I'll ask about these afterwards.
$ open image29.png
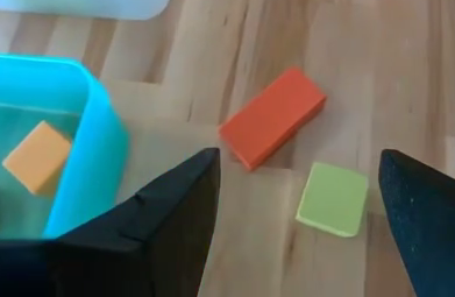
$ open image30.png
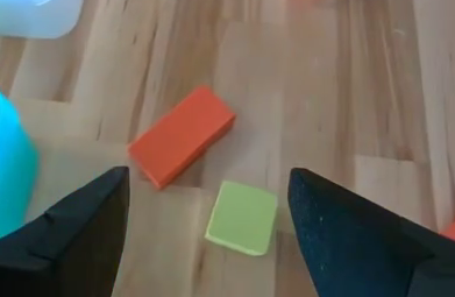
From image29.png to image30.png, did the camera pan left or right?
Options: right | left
right
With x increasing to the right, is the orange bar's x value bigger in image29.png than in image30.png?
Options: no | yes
yes
